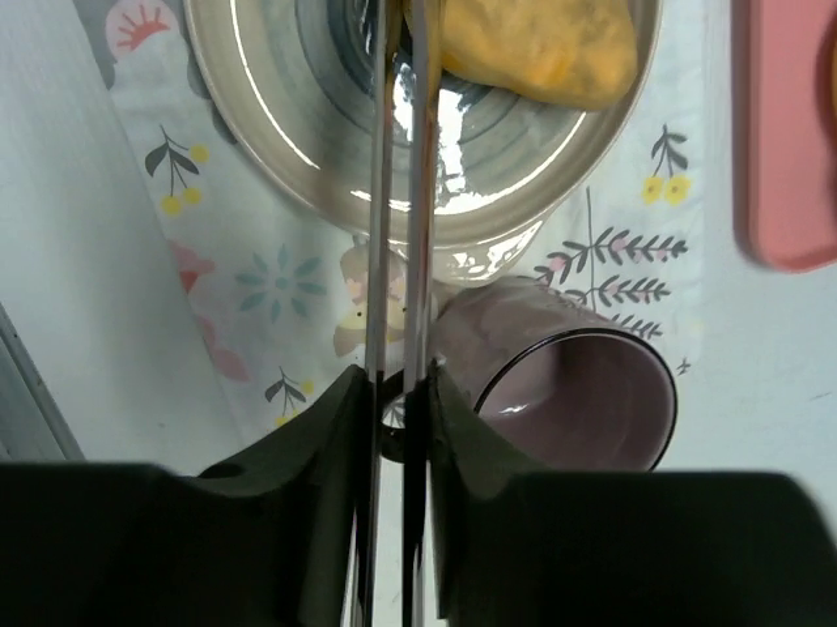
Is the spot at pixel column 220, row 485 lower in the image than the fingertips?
Yes.
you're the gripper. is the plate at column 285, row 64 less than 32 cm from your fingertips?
yes
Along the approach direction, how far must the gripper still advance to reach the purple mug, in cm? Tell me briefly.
5.7 cm in the pointing direction.
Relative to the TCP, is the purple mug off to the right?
yes
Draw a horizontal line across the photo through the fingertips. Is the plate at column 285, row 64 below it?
No.
